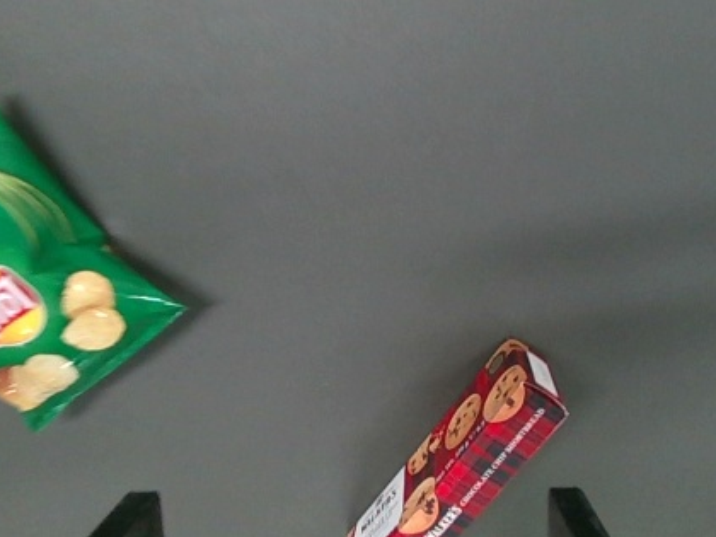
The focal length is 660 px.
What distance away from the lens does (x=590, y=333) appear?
0.502m

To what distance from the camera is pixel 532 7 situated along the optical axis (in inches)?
17.27

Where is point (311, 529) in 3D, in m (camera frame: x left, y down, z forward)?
(0.041, 0.231, 0.583)

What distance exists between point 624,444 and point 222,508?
350 millimetres

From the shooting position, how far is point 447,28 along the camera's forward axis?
1.472 feet

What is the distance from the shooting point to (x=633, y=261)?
481 mm

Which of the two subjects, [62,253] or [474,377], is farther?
[474,377]

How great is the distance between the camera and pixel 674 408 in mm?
512

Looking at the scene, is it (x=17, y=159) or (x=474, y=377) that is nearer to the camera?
(x=17, y=159)

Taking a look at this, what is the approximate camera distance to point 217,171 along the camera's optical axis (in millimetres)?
495

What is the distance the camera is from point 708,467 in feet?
1.721

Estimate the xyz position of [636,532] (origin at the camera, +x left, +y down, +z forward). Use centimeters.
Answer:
(-24.0, 22.8, 55.0)

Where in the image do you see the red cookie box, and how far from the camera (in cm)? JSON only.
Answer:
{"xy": [454, 481], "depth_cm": 45.1}

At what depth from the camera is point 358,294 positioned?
51.2 centimetres

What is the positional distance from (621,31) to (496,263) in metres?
0.181

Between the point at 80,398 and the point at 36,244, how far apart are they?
16.3 cm

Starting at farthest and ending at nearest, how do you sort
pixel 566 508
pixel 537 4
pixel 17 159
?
pixel 17 159 → pixel 537 4 → pixel 566 508

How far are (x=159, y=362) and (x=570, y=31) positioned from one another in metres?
0.400
